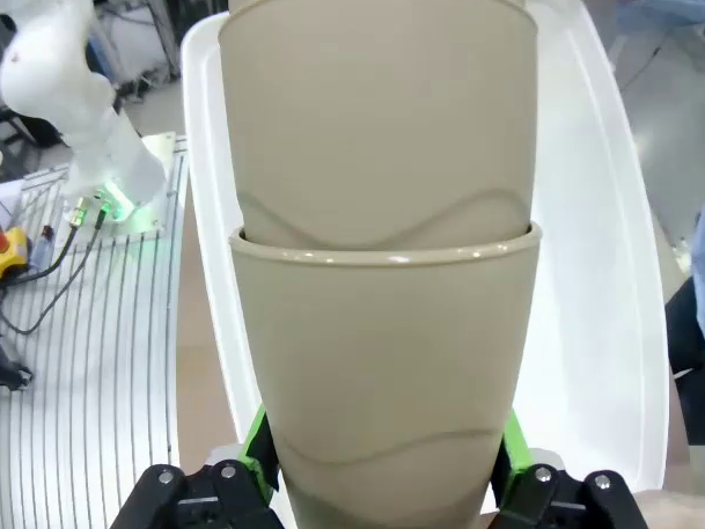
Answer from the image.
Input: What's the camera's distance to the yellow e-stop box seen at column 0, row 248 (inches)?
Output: 22.7 inches
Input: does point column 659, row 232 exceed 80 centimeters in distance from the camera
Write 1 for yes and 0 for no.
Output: 1
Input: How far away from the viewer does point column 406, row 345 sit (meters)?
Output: 0.071 meters
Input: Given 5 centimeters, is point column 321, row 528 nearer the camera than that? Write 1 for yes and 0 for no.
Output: 0
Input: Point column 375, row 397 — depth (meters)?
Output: 0.076 meters
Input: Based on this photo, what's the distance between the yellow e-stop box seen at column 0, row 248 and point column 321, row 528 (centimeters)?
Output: 80.5 centimeters
